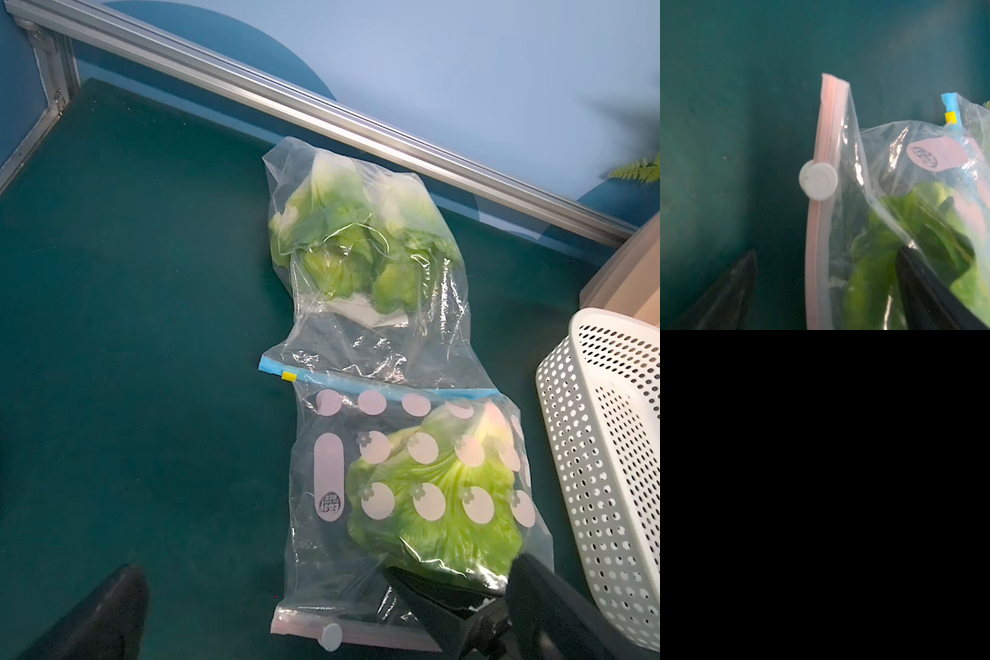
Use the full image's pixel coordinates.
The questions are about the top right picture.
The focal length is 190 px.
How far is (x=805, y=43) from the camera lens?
0.410ft

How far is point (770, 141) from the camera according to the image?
0.355ft

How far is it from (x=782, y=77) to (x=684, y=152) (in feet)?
0.218

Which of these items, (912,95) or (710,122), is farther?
(912,95)

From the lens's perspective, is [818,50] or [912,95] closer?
[818,50]

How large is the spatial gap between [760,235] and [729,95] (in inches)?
2.84

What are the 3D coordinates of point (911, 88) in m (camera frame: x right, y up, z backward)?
(0.096, 0.081, -0.206)

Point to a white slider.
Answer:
[818,181]

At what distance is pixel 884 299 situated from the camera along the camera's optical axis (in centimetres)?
9.1

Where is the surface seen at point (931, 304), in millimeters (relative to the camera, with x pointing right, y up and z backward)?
(39, -47, -71)

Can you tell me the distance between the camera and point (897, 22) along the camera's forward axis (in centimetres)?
19.7

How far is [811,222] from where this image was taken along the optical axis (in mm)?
88

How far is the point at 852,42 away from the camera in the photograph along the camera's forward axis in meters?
0.153

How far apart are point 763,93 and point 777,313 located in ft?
0.386

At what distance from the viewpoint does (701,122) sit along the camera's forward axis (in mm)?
88

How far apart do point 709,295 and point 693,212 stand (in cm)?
3.6

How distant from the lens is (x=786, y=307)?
0.111 metres

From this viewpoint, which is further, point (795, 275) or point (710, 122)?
point (795, 275)
